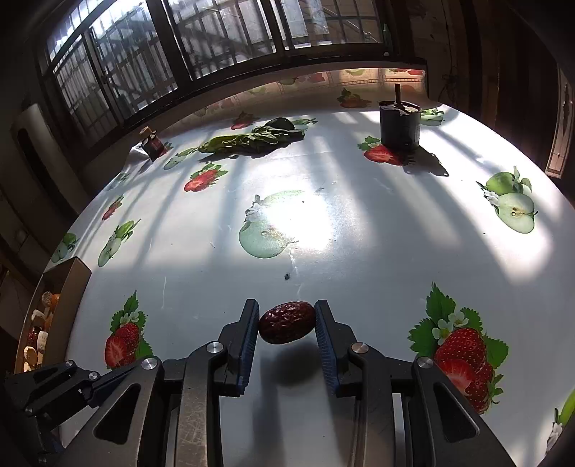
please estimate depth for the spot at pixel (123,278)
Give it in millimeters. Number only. 207
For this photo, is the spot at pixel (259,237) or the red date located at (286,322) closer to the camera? red date located at (286,322)
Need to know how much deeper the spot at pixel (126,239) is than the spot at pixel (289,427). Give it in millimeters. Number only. 168
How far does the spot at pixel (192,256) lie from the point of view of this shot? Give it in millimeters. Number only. 200
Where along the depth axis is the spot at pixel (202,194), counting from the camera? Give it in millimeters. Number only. 273
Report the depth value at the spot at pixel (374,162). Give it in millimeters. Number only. 234
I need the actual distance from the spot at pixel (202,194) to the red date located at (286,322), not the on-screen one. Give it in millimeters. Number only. 226
